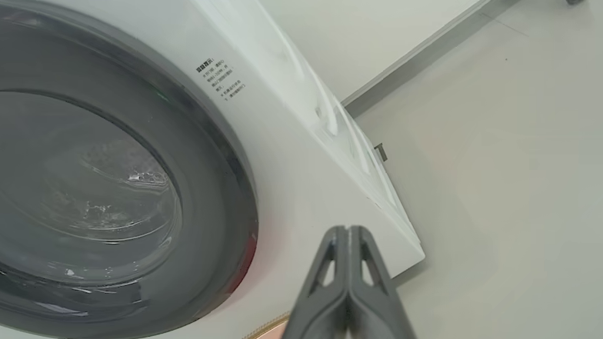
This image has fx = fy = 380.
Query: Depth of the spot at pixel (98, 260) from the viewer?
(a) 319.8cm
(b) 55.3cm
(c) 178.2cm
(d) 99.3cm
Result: (b)
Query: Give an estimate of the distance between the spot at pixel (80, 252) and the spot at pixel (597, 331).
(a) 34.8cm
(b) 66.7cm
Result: (b)
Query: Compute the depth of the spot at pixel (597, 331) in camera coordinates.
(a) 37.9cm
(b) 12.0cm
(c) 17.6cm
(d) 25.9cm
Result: (a)
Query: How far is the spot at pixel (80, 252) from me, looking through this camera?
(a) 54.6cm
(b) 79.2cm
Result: (a)
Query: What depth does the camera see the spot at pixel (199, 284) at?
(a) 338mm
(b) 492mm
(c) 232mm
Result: (b)
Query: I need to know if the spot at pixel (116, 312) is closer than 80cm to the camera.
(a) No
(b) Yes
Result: (b)
